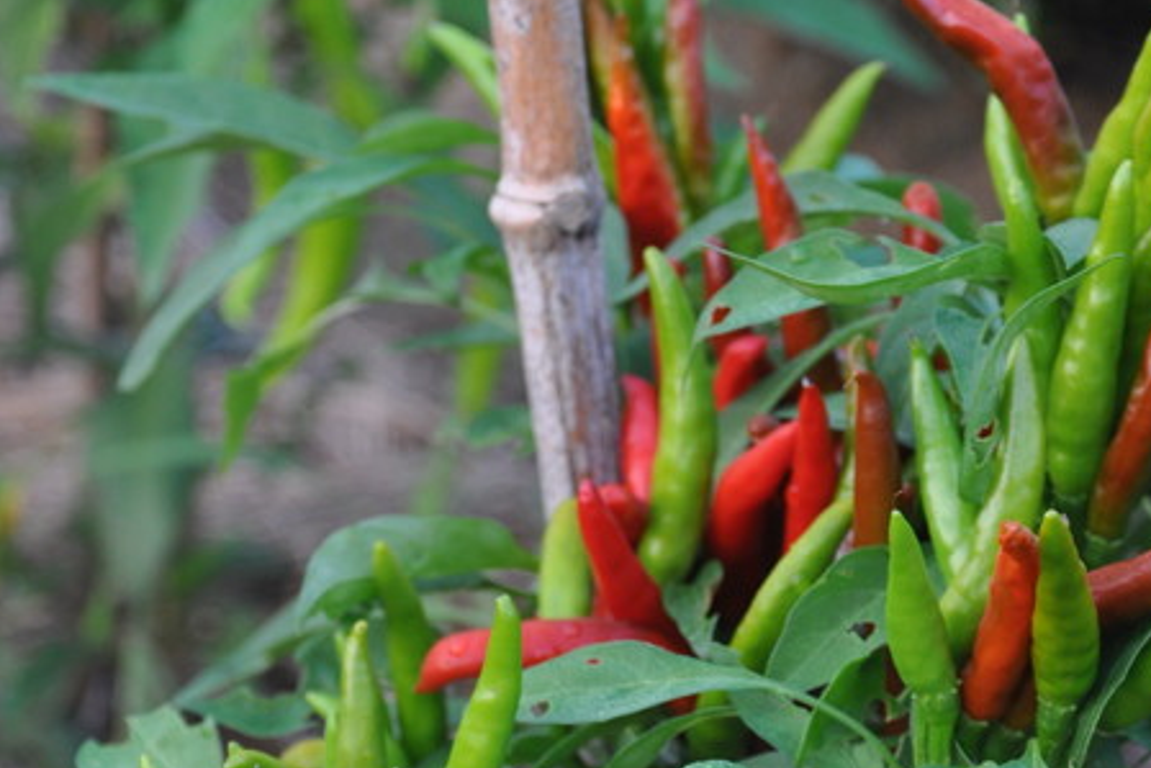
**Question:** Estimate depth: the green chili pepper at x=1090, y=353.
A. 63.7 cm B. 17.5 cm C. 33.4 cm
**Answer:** A

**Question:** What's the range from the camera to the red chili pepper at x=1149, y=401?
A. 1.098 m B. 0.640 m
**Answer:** B

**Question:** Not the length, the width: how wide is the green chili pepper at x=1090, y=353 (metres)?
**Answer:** 0.010 m

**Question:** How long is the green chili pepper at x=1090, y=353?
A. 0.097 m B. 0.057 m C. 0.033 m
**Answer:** B

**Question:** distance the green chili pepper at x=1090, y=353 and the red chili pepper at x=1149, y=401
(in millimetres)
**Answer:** 13 mm

